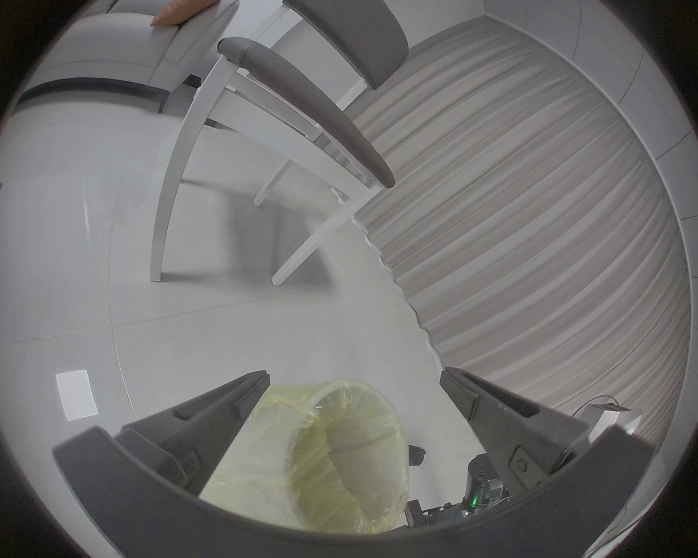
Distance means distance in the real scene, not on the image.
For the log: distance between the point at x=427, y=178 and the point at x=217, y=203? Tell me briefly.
Best guess: 141.1cm.
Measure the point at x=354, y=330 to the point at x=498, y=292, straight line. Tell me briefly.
Looks like 106.8cm.
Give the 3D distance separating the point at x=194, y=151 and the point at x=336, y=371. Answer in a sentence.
That's roughly 101.3cm.
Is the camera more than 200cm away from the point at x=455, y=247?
No
